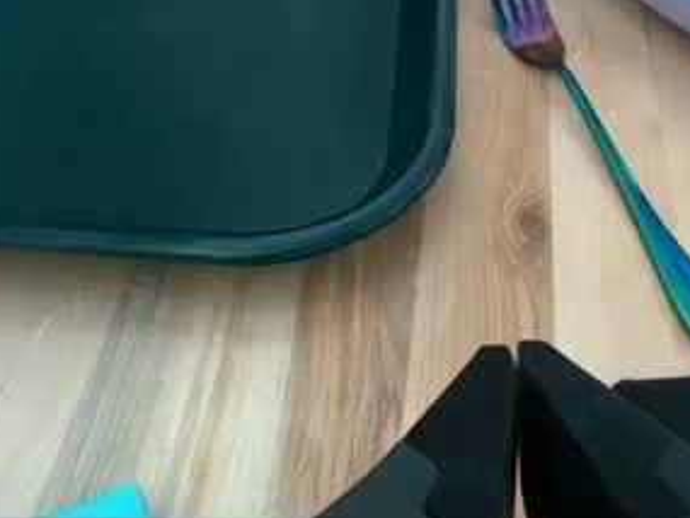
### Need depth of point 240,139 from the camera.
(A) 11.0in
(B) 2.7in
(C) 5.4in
A

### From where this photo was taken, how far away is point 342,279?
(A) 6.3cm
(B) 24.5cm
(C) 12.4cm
B

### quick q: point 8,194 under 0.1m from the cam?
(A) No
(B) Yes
A

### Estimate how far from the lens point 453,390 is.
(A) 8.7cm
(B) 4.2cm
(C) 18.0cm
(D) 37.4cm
A

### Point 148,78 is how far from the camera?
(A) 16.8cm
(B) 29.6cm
B

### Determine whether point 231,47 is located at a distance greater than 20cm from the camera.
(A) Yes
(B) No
A

